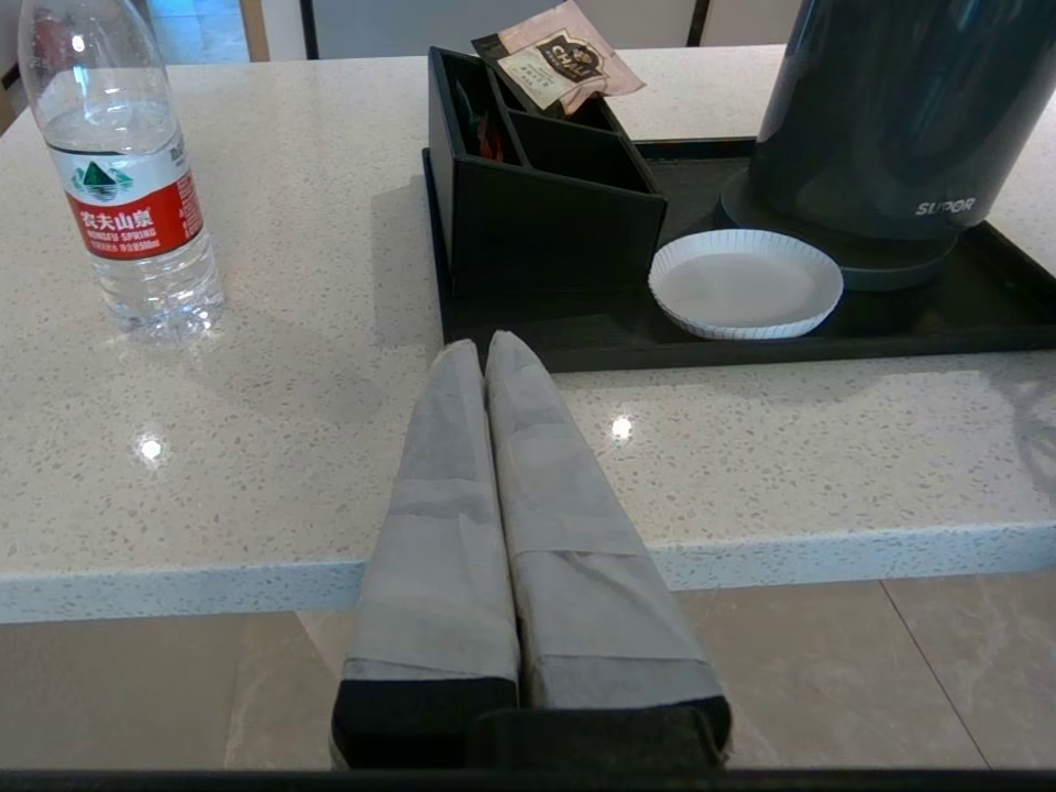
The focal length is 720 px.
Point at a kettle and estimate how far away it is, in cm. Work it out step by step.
Position in the image: (900, 110)
Opposite edges: (784, 54), (1013, 165)
Size in pixels = sqrt((1013 - 784)^2 + (165 - 54)^2) = 254 px
Physical size ≈ 13.4 cm
Distance = focal length * physical size / size in pixels = 720 * 13.4 / 254 = 38.0 cm
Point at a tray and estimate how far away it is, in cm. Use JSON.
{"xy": [812, 347], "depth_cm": 36.9}
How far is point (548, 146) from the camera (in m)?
0.43
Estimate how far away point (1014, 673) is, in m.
1.16
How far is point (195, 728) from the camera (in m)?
0.90
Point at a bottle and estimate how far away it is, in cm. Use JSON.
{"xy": [124, 187], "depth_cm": 30.0}
